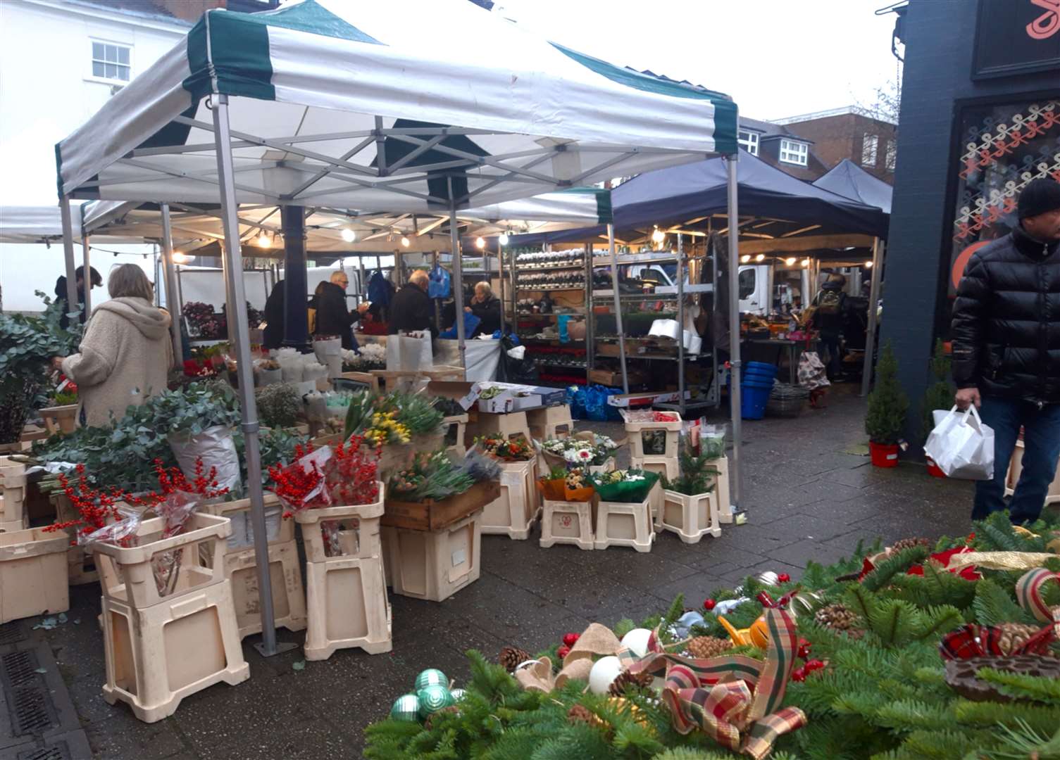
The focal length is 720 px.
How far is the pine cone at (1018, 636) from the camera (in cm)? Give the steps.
Edges: (996, 627), (1040, 627)
Physical size ~ 7.2 cm
Size in the image = 1040 - 996 = 44 px
Distance from the camera = focal length * physical size / size in the image = 720 * 7.2 / 44 = 117.8 cm
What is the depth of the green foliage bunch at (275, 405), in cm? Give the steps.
Edges: (256, 404), (301, 404)
Physical size ~ 30.2 cm
Size in the image = 301 - 256 = 45 px
Distance from the camera = focal length * physical size / size in the image = 720 * 30.2 / 45 = 483.2 cm
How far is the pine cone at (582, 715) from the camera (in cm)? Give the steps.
Edges: (567, 711), (601, 720)
Physical size ~ 6.5 cm
Size in the image = sqrt((601 - 567)**2 + (720 - 711)**2) = 35 px
Distance from the camera = focal length * physical size / size in the image = 720 * 6.5 / 35 = 133.7 cm
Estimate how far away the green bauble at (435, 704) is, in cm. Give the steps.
Edges: (418, 710), (452, 694)
Physical size ~ 9.7 cm
Size in the image = sqrt((452 - 418)**2 + (710 - 694)**2) = 38 px
Distance from the camera = focal length * physical size / size in the image = 720 * 9.7 / 38 = 183.8 cm
